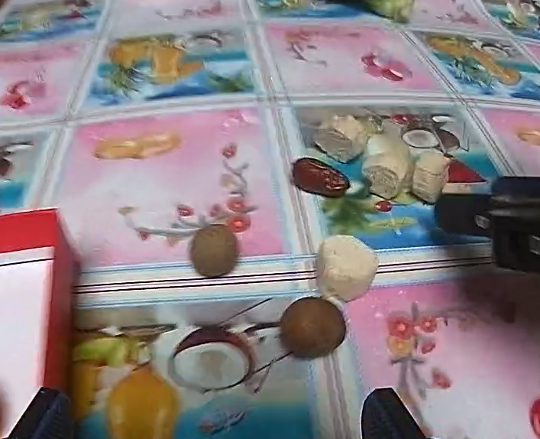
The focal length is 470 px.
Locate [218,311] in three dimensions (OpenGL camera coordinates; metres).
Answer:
(-0.022, -0.040, -0.202)

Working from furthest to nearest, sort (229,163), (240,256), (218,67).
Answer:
(218,67)
(229,163)
(240,256)

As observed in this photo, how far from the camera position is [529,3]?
534 millimetres

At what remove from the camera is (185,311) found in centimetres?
20.1

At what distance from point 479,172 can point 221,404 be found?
21.2cm

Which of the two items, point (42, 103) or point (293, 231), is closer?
point (293, 231)

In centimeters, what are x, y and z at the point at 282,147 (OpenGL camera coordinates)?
(0.8, 4.4, -28.6)

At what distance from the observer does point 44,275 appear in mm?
194

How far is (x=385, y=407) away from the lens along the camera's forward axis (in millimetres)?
101

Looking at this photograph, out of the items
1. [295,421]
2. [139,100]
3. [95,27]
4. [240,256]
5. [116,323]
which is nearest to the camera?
[295,421]

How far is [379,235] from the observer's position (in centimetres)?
23.8

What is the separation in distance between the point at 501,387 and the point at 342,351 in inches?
2.90

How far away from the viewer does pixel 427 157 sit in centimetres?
24.7

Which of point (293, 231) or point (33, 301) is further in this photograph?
point (293, 231)

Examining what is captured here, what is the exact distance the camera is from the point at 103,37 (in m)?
0.411

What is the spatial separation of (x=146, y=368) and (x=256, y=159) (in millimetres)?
142

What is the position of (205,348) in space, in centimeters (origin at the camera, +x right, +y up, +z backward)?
(-2.6, -5.3, -18.8)

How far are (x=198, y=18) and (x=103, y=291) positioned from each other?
328 millimetres

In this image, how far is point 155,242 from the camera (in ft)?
0.755

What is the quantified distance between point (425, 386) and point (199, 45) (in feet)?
1.083

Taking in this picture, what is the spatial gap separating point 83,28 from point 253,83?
0.715 ft

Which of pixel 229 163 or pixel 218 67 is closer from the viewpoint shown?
pixel 229 163

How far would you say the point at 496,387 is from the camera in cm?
17.7
